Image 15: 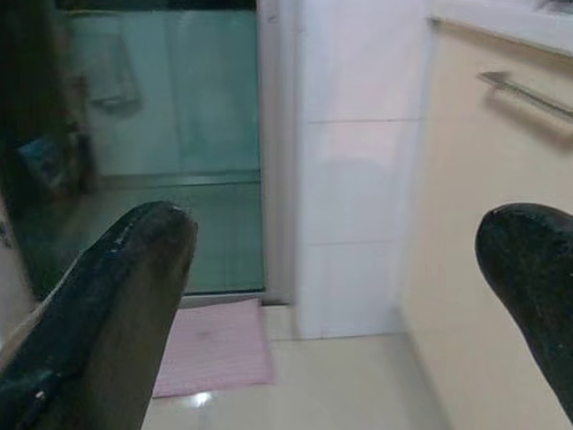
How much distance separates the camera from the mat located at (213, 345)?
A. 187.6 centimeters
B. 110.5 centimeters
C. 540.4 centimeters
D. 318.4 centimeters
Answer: B
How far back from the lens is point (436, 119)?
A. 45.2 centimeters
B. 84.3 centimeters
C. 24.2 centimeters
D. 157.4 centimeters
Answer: B
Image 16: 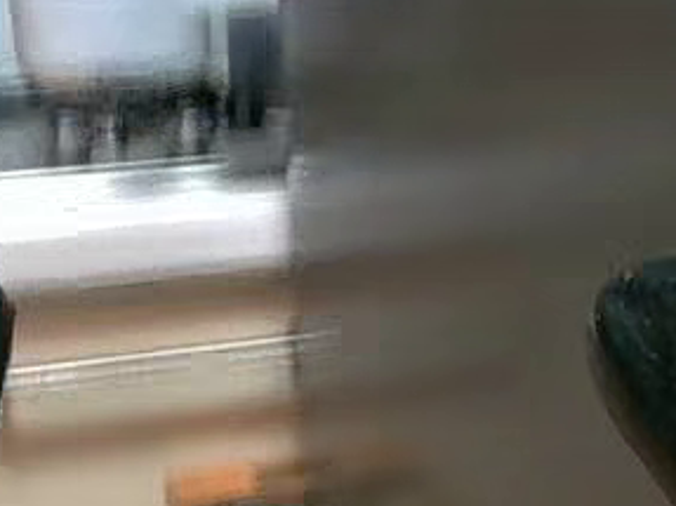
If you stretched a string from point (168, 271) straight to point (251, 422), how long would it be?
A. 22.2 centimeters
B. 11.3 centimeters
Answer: B
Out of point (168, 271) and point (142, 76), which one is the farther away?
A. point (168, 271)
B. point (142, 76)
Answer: B
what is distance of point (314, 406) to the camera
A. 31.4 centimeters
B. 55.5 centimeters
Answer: B
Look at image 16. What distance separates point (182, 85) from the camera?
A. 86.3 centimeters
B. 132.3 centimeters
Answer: A
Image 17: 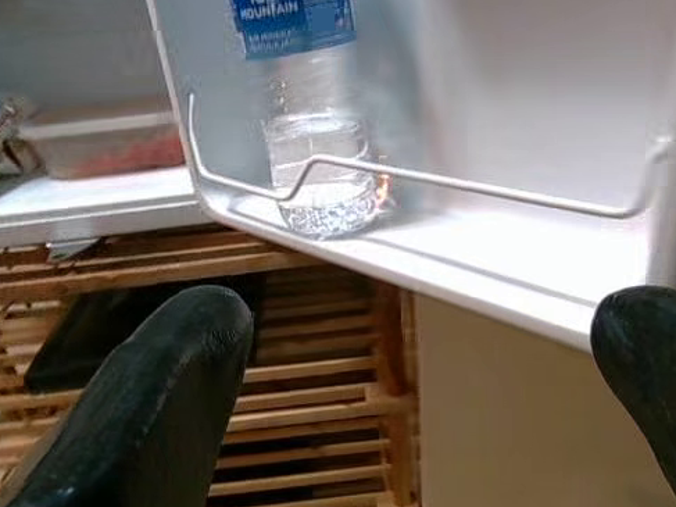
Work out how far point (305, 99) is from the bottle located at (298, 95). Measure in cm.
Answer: 0.4 centimeters
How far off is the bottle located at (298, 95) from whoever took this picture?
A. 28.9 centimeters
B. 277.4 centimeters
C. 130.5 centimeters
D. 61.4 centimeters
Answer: A
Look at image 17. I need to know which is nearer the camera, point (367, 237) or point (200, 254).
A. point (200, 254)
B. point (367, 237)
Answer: B
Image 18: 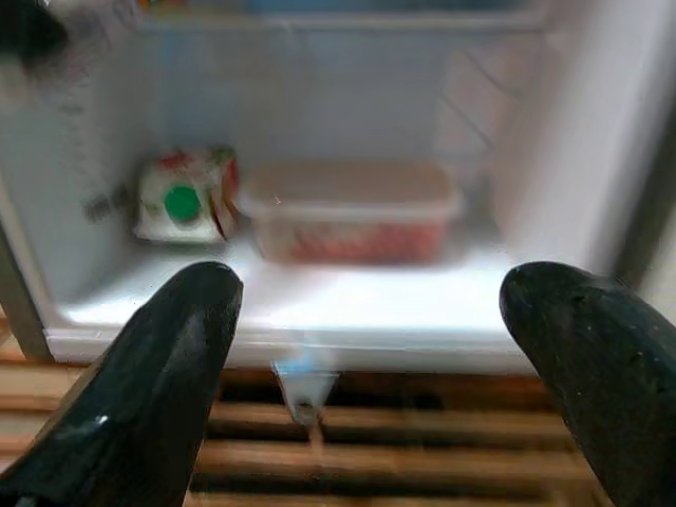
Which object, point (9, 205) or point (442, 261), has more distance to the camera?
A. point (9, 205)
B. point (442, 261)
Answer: B
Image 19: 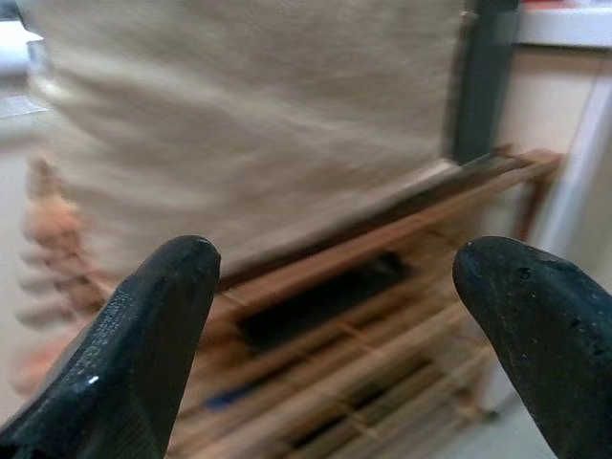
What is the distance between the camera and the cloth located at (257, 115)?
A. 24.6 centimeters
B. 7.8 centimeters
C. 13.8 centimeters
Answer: A
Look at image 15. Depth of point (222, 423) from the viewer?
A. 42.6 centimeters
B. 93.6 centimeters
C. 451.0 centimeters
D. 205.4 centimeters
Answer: B
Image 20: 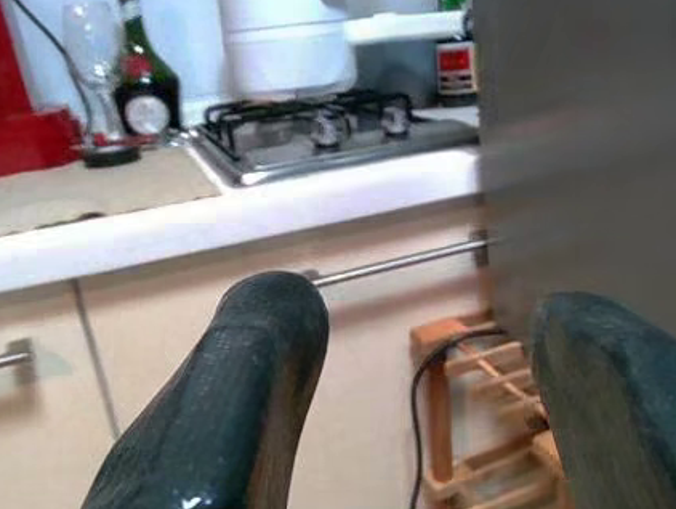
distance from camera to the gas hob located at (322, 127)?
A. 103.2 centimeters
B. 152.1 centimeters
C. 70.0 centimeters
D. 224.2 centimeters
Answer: C
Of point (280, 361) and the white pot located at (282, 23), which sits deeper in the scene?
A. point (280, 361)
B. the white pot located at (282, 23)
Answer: B
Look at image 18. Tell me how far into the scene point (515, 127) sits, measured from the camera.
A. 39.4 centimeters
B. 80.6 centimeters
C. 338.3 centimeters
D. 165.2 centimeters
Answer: A
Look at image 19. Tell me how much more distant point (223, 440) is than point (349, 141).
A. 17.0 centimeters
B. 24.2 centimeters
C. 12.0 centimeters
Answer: C
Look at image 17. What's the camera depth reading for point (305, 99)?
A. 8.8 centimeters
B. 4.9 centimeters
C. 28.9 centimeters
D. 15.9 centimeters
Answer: C
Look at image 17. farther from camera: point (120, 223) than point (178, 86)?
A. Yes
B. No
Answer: A
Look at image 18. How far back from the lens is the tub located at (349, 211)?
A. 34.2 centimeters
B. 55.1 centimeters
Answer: A
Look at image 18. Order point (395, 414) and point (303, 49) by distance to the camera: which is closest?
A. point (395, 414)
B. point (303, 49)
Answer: A
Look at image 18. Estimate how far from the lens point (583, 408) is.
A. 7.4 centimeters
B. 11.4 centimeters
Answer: A
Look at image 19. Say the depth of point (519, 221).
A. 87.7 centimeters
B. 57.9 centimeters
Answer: B
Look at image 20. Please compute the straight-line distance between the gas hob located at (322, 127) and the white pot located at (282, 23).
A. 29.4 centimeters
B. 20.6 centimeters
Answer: B
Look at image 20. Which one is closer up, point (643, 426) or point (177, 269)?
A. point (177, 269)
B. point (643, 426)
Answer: B
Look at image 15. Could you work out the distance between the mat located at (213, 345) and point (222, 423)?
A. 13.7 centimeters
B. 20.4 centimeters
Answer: B
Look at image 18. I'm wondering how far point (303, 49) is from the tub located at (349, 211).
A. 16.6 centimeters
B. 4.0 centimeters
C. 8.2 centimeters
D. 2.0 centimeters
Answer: A
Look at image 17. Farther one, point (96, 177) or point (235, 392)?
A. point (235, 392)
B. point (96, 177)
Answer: B
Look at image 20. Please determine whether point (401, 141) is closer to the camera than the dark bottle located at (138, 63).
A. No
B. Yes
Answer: B
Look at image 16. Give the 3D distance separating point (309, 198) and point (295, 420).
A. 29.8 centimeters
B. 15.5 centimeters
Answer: B
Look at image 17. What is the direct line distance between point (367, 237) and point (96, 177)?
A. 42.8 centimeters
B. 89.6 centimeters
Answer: A
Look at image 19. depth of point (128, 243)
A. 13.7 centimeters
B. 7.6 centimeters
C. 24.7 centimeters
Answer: C
